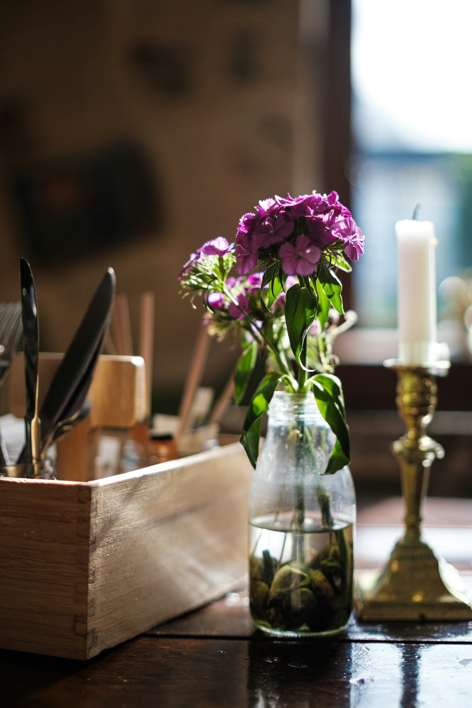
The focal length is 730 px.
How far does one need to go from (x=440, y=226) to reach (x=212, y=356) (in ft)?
2.38

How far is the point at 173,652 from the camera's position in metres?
0.56

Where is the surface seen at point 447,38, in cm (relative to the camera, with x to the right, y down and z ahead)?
(55, -82, 188)

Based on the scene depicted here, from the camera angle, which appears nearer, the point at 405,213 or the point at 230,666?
the point at 230,666

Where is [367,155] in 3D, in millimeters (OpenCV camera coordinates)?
(344, -519, 1900)

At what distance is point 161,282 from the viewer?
178 centimetres

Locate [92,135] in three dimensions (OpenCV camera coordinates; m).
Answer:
(-0.35, -0.54, 1.79)

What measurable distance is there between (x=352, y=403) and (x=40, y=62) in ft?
3.73

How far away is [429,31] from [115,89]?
0.82m

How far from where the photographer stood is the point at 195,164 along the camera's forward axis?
5.74ft

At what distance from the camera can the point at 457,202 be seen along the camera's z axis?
6.37 ft

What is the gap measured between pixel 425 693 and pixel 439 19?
1797 mm

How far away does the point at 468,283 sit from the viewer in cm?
185

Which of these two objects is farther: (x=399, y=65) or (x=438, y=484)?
(x=399, y=65)

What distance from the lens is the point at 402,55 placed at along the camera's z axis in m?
1.87

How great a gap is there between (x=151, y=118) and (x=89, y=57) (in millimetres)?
219

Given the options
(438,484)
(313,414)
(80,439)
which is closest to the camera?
(313,414)

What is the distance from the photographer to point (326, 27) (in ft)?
5.85

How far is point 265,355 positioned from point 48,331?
132 cm

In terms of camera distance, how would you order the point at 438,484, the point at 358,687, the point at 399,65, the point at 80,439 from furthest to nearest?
1. the point at 399,65
2. the point at 438,484
3. the point at 80,439
4. the point at 358,687

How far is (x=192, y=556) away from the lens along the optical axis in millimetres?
669

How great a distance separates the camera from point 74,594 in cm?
52

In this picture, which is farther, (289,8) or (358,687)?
(289,8)
